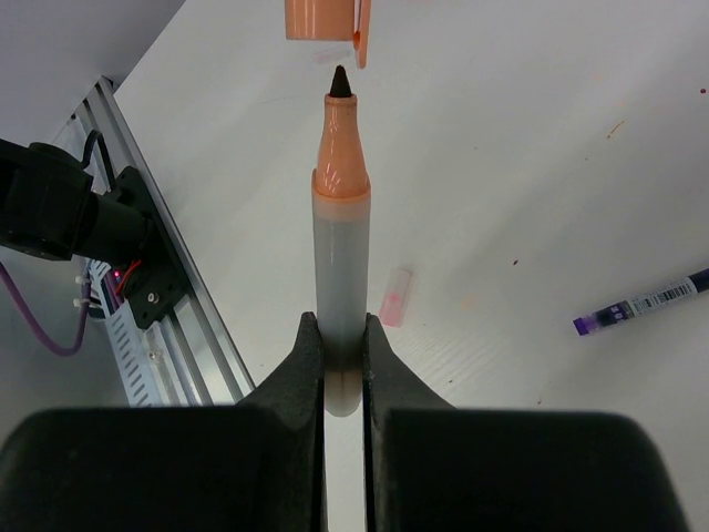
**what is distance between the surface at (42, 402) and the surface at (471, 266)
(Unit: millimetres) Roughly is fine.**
roughly 493 mm

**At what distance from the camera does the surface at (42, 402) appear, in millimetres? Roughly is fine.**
roughly 479 mm

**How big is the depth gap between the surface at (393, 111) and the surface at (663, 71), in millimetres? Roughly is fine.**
roughly 90 mm

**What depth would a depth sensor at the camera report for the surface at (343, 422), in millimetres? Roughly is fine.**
roughly 296 mm

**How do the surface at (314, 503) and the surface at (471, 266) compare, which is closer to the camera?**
the surface at (314, 503)

